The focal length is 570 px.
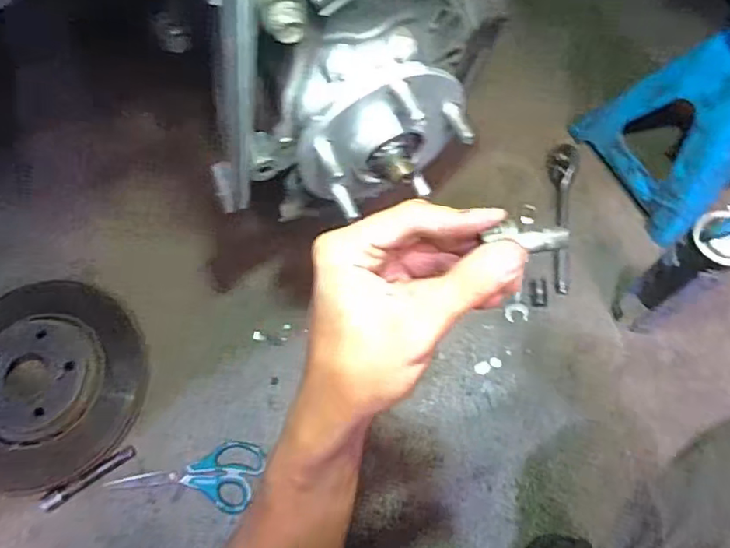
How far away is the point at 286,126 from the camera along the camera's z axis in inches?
18.00

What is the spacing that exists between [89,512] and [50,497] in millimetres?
51

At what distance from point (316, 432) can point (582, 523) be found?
55.4 centimetres

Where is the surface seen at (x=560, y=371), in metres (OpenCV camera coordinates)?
(0.271, 0.135, 0.785)

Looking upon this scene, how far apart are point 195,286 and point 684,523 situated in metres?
0.675

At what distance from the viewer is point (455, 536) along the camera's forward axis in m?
0.701

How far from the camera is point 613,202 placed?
86.5cm

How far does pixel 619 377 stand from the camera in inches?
30.45

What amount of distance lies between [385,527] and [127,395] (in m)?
0.388

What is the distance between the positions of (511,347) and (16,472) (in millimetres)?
690

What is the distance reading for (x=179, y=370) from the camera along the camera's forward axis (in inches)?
31.34

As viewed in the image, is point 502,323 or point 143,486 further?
point 502,323

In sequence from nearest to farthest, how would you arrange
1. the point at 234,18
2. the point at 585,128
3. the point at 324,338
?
the point at 324,338, the point at 234,18, the point at 585,128

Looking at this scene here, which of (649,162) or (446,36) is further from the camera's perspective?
(649,162)

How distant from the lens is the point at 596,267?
2.732 ft

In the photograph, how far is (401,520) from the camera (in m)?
0.714

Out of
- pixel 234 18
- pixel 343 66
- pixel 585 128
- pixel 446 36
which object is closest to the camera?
pixel 234 18

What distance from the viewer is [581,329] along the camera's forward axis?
2.623 ft

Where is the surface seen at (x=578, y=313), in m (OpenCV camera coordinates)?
(0.302, 0.056, 0.806)

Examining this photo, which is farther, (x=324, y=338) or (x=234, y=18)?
(x=234, y=18)

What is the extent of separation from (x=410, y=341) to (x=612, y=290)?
63.6cm

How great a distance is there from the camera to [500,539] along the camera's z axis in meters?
0.697

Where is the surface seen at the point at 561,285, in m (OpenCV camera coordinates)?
(0.283, 0.016, 0.818)
